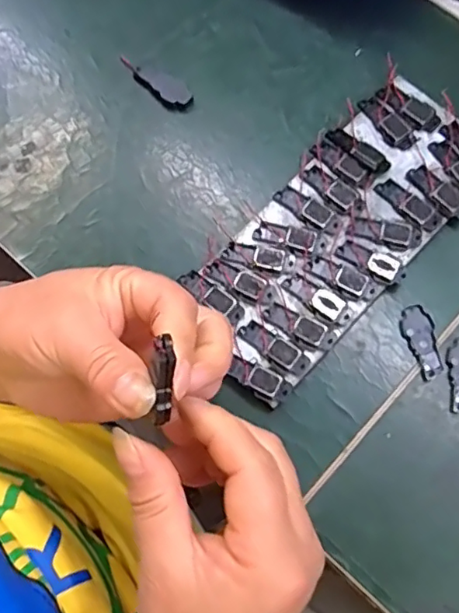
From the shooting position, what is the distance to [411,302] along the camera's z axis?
0.307 m

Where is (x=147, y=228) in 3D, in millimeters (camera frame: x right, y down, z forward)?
(-46, -43, 316)

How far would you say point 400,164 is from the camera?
0.326 metres

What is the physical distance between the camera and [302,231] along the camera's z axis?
31.0cm

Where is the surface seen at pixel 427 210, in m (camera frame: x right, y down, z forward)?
(0.108, -0.052, 0.313)

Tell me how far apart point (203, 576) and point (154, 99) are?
10.55 inches

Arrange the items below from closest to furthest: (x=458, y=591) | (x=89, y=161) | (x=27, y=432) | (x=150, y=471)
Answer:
(x=150, y=471), (x=458, y=591), (x=89, y=161), (x=27, y=432)

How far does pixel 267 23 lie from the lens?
365 millimetres

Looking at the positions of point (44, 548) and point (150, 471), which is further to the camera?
point (44, 548)

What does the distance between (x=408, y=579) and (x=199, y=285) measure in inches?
7.05

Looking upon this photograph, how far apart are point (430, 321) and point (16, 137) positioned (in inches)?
10.34

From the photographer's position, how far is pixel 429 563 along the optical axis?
0.274 m

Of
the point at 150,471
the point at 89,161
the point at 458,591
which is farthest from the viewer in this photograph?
the point at 89,161

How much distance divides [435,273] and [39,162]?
0.235 m

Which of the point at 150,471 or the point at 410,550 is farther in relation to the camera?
the point at 410,550

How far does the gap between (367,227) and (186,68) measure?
148 mm

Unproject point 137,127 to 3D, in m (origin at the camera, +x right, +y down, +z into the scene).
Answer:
(-0.056, -0.106, 0.339)

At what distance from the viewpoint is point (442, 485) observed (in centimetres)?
28.3

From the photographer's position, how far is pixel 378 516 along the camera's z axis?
278 mm

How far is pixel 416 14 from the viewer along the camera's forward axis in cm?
36.7

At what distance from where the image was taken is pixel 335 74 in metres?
0.352

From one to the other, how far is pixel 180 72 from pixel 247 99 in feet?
0.145

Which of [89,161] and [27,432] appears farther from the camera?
[27,432]
